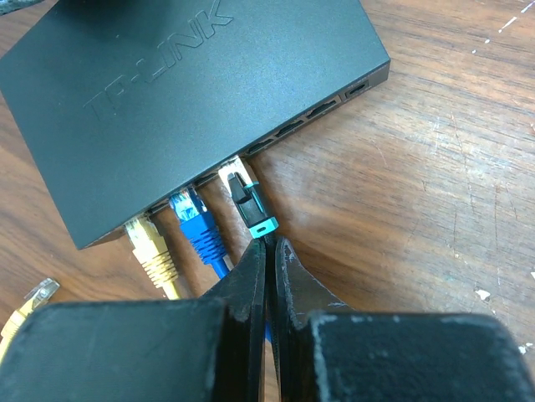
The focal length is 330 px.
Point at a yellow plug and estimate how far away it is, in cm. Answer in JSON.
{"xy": [151, 251], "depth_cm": 15.5}
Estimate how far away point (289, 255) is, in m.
0.121
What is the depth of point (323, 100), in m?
0.117
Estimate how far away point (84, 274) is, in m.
0.191
